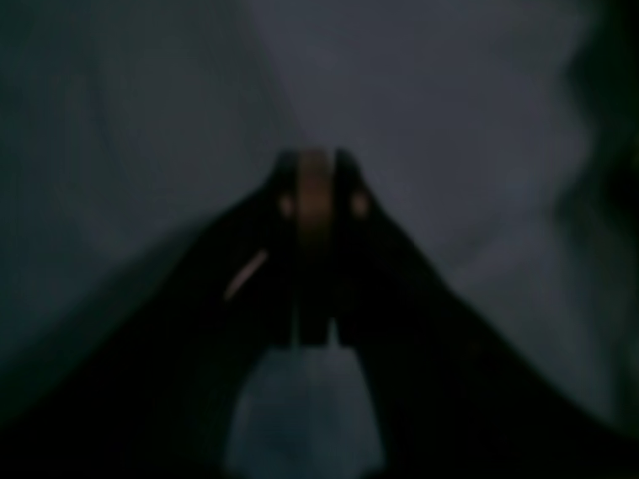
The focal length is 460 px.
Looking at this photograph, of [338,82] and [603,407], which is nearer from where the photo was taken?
[338,82]

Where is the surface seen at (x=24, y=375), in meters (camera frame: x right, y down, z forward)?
(-0.076, 0.035, 0.117)

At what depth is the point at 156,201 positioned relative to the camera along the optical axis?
11.8cm

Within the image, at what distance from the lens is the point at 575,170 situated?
15.7 cm

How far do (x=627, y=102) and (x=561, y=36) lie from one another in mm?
37

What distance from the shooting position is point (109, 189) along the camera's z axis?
0.374 ft

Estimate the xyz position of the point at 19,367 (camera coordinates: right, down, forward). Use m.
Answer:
(-0.077, 0.033, 0.117)

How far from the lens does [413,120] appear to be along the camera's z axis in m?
0.14

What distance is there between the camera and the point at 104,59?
0.11m

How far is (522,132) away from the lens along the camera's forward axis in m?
0.15

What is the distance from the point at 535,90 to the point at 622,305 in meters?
0.09

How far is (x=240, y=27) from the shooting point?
0.378 ft

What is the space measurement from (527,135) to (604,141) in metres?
0.03

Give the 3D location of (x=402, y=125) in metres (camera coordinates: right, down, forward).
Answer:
(0.024, -0.034, 0.135)

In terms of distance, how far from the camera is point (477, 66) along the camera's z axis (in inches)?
5.44

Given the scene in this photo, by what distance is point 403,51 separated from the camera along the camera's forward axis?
0.13m

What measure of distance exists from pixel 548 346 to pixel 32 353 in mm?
166

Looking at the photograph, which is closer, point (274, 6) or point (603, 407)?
point (274, 6)

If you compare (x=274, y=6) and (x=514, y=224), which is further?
(x=514, y=224)

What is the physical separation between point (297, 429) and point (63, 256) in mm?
85

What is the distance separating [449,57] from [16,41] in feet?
0.37
